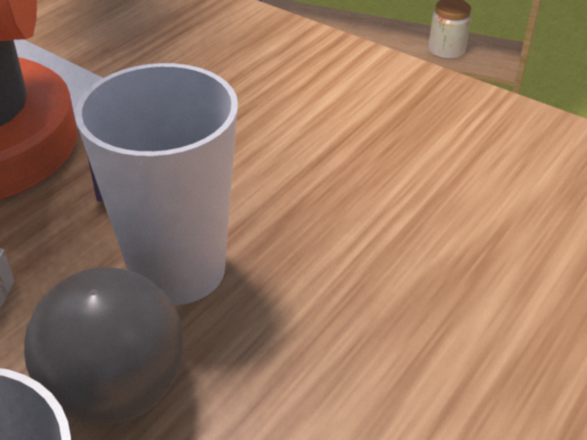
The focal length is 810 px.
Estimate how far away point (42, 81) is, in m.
0.54
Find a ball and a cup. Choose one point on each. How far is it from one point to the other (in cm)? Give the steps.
Ball: at (105, 345), depth ≈ 34.2 cm
Cup: at (165, 187), depth ≈ 37.5 cm
Gap across the image ≈ 7.1 cm
Depth gap = 37.5 - 34.2 = 3.3 cm
Straight-line distance = √(gap across the image² + depth gap²) = √(7.1² + 3.3²) = 7.8 cm
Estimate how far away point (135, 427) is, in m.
0.39
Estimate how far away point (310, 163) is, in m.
0.54
